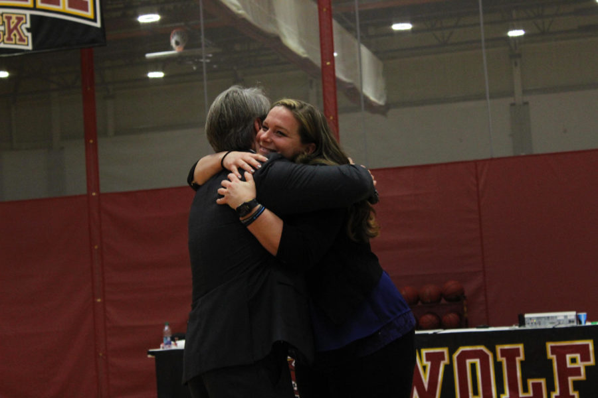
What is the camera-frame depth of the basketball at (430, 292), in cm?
760.2
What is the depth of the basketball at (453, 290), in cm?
759.0
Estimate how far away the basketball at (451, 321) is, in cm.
742.2
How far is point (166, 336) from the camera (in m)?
6.777
